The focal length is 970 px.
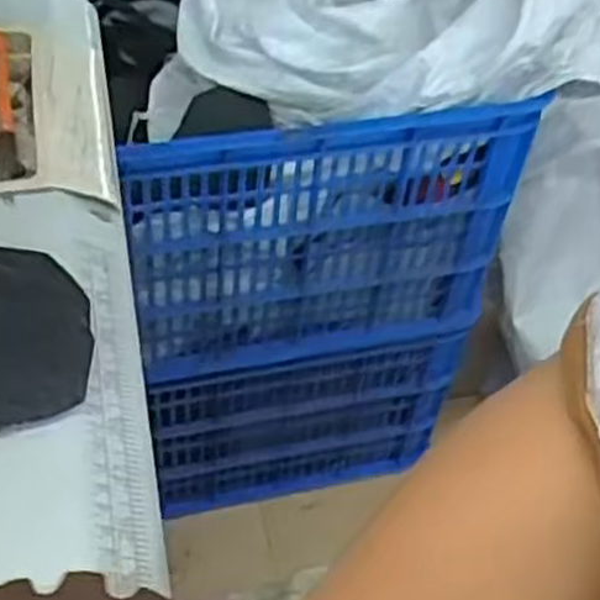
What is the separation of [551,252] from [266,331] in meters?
0.325

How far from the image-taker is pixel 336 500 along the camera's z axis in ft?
3.667

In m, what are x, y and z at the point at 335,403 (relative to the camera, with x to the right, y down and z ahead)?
(0.039, 0.113, 1.062)

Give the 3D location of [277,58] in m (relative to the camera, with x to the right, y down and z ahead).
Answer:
(-0.019, -0.200, 0.808)

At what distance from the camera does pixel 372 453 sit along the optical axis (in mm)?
1165

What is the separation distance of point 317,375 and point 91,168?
52.8 centimetres

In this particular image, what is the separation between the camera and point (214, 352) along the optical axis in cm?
95.5

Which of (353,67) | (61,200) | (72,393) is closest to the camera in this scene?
(72,393)

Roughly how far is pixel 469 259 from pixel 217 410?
30.8cm

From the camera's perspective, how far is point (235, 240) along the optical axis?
0.834 metres

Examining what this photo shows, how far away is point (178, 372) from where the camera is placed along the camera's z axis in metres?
0.954

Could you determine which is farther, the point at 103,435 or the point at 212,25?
the point at 212,25

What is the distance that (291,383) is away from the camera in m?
1.017

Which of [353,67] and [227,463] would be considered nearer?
[353,67]

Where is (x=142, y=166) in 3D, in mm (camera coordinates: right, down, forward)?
(-120, -102, 742)

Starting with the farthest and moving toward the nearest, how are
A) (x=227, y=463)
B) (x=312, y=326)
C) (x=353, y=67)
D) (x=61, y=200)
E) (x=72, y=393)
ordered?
(x=227, y=463) → (x=312, y=326) → (x=353, y=67) → (x=61, y=200) → (x=72, y=393)

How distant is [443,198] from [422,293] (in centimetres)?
12.5

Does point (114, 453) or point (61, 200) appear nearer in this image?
point (114, 453)

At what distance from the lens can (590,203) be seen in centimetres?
105.9

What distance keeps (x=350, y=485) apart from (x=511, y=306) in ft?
0.961

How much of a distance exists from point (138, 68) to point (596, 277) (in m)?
0.539

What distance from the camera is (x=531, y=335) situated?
1035 mm

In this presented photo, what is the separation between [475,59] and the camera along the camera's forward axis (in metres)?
0.772
